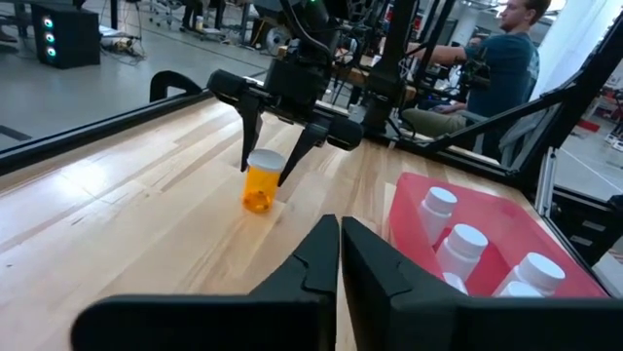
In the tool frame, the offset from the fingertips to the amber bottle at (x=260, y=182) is 7.4 centimetres left, 7.7 centimetres down and 25.2 centimetres forward.
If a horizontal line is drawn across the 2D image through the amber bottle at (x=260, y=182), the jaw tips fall below it.
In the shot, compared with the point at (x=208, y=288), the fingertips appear higher.
